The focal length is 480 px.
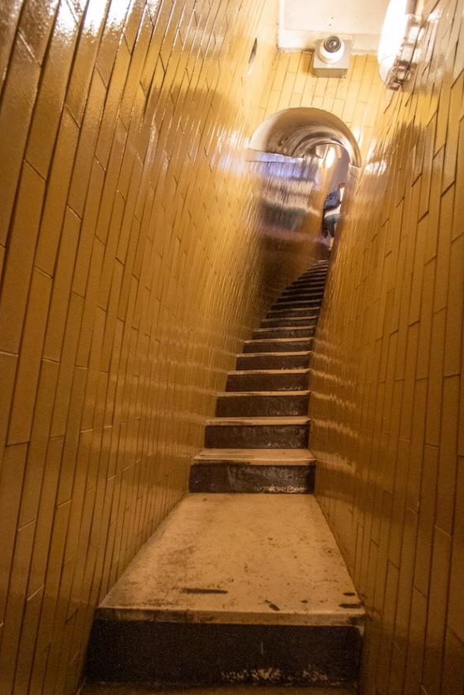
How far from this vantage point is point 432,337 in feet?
3.60

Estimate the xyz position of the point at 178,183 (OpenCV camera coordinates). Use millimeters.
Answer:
(-220, -670, 1963)

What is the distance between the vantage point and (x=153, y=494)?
204cm

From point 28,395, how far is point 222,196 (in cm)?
227

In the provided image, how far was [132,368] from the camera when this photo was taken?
5.47 feet

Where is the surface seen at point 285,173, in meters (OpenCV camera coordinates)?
(0.57, -1.85, 5.10)

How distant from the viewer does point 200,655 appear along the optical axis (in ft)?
4.63

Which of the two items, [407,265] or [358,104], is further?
[358,104]

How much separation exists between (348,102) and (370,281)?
2.44 metres

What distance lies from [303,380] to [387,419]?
7.56 feet

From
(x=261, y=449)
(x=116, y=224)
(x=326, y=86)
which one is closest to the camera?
(x=116, y=224)

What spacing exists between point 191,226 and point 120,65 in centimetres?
114

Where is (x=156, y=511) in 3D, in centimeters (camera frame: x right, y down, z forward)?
(-33, 72, 210)

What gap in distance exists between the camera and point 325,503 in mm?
2374

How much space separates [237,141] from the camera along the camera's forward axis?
10.3 feet

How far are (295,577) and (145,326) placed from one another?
1.03 m

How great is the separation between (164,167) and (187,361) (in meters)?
1.11

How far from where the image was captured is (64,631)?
1185 millimetres

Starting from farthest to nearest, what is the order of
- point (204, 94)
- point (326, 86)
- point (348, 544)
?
1. point (326, 86)
2. point (204, 94)
3. point (348, 544)

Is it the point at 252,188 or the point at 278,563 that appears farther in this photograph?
the point at 252,188

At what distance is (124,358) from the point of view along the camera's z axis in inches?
61.8

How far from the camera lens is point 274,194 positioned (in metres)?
4.83

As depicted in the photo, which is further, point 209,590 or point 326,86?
point 326,86
